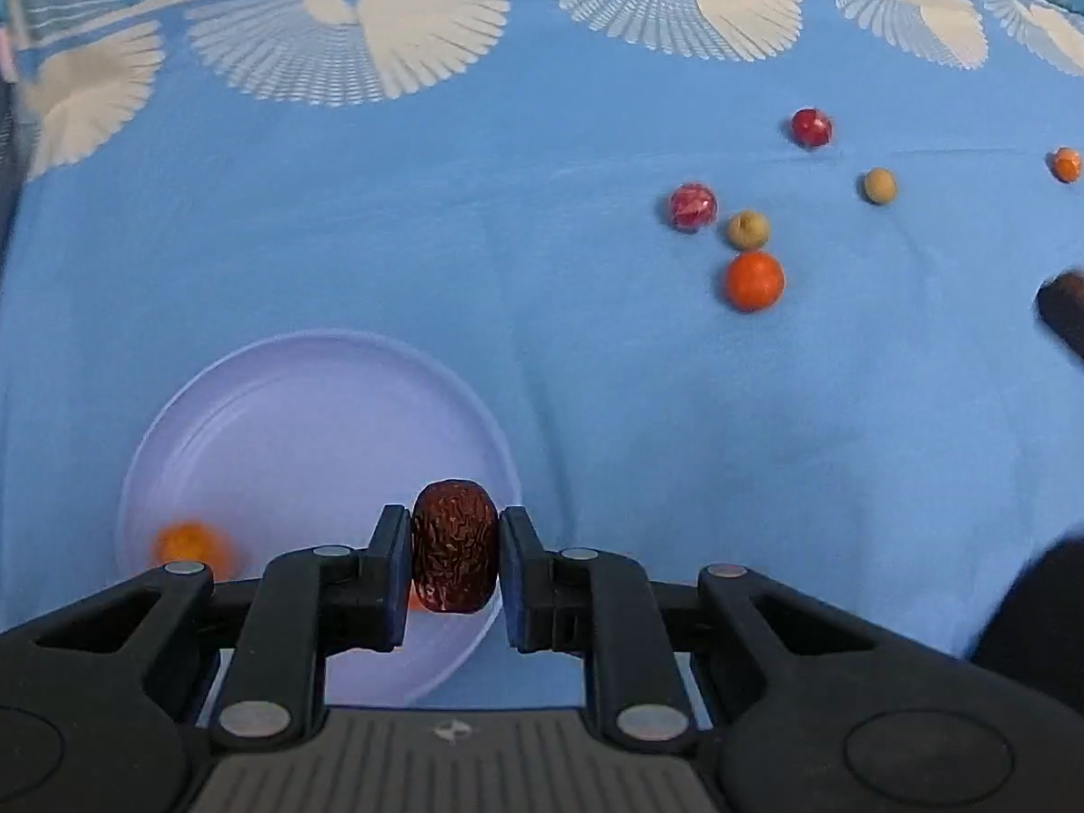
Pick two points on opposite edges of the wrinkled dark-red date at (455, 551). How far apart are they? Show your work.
Physical size ≈ 2.9 cm
Edges: (455, 481), (455, 612)
Apparent size = 612 − 481 = 131 px
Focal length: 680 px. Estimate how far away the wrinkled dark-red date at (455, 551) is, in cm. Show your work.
Distance = focal length × physical size / apparent size = 680 × 2.9 / 131 = 15.1 cm
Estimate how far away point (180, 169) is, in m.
0.457
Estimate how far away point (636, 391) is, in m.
0.371
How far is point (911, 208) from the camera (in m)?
0.437
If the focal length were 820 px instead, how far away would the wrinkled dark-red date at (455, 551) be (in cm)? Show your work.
Distance = focal length × physical size / apparent size = 820 × 2.9 / 131 = 18.2 cm
